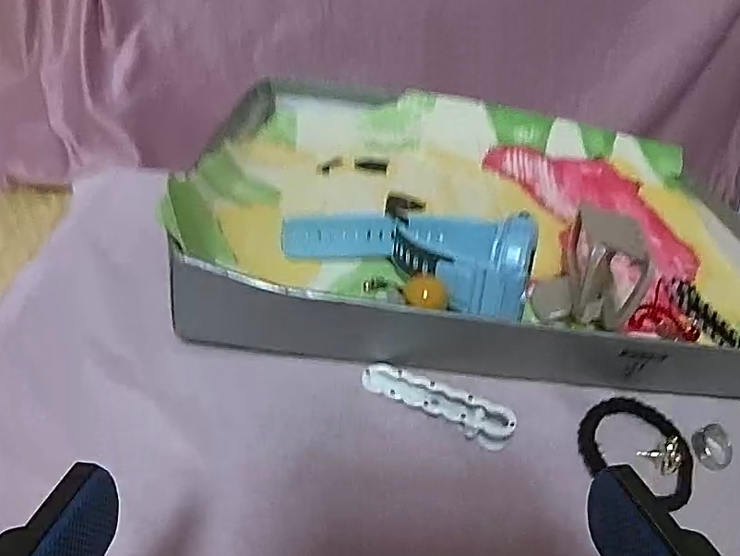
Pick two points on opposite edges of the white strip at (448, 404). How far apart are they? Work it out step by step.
Physical span ≈ 5.8 cm
Opposite edges: (369, 366), (513, 436)
Span in pixels = √((513 - 369)² + (436 - 366)²) = 160 px
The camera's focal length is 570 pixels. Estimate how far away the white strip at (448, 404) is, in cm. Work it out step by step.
Depth = focal length · physical span / span in pixels = 570 · 5.8 / 160 = 20.7 cm
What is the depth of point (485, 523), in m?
0.17
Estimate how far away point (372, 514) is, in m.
0.16
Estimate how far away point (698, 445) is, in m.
0.20
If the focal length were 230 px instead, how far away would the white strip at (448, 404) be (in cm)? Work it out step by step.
Depth = focal length · physical span / span in pixels = 230 · 5.8 / 160 = 8.3 cm
